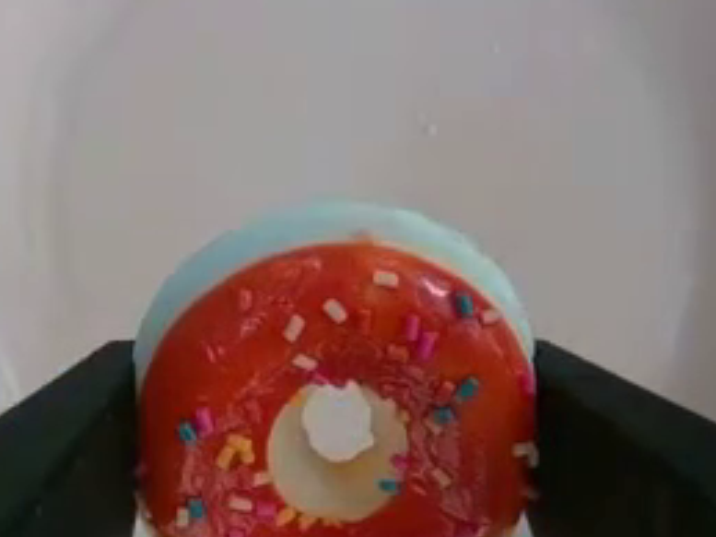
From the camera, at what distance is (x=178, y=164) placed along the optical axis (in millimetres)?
186

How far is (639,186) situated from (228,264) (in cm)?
11.3

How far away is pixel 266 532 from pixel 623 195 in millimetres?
115

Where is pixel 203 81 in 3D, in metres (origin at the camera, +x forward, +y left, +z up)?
(0.184, 0.032, 0.039)

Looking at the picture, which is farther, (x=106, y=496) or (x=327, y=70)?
(x=327, y=70)

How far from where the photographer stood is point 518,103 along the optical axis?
183 millimetres

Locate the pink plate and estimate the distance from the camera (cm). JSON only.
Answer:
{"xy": [211, 51], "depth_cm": 18.3}

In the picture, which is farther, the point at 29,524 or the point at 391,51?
the point at 391,51

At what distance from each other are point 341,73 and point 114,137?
0.162 ft

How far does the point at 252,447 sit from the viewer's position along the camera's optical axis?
94mm

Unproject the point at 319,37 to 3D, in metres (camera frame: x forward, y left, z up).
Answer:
(0.183, 0.008, 0.047)

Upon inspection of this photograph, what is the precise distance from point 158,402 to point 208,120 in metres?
0.103

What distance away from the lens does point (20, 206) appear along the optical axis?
0.186 meters

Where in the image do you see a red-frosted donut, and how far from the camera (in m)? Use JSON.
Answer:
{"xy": [338, 444], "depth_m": 0.103}

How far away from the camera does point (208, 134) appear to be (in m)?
0.185

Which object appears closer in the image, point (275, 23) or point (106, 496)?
point (106, 496)

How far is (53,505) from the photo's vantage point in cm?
6.9

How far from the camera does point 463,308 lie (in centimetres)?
9.3

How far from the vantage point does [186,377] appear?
92mm
